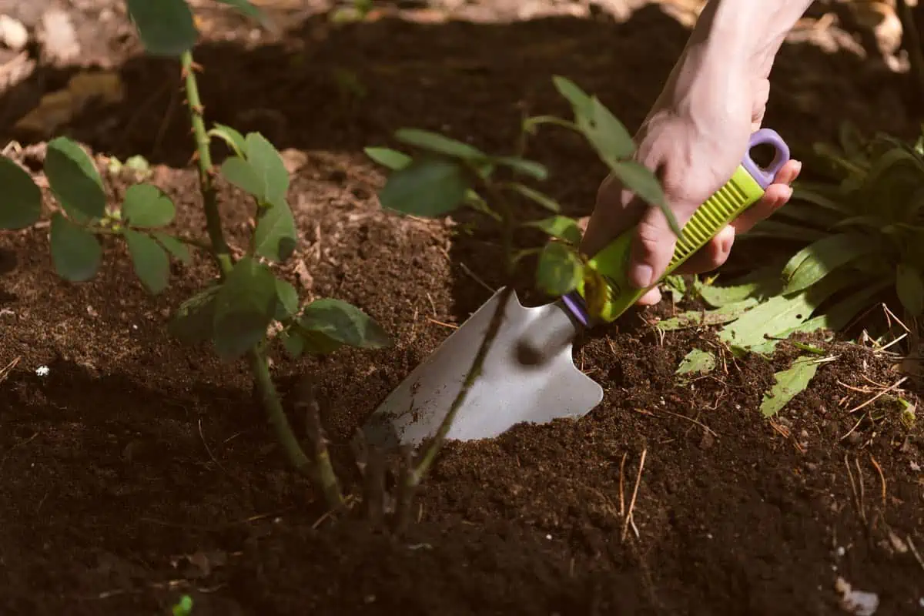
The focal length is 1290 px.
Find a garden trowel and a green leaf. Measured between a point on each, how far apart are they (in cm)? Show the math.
Garden trowel: at (544, 335), depth ≈ 71.5 cm
Green leaf: at (780, 314), depth ≈ 76.6 cm
Difference in the image plane ≈ 14.3 cm
Depth difference = 76.6 - 71.5 = 5.1 cm
Total distance = sqrt(difference in the image plane^2 + depth difference^2) = sqrt(14.3^2 + 5.1^2) = 15.2 cm
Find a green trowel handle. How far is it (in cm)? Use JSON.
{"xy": [693, 230], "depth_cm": 67.3}
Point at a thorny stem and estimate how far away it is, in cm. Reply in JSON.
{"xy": [225, 269], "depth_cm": 59.0}
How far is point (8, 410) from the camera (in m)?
0.71
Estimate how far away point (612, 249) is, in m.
0.67
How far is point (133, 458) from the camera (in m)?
0.69
